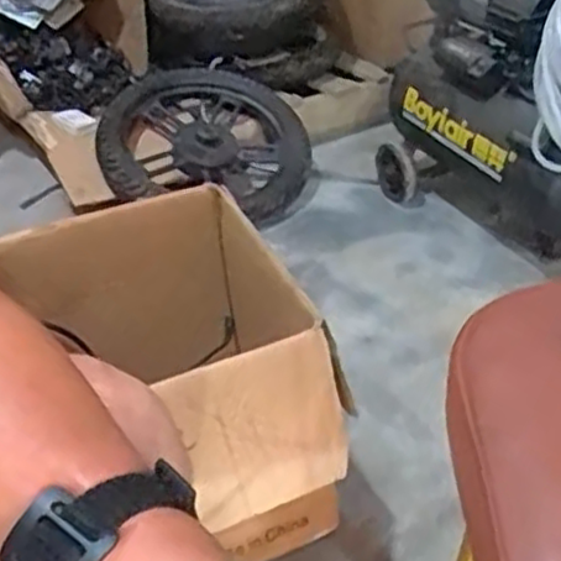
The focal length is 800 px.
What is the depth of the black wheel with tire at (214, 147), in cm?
150.4
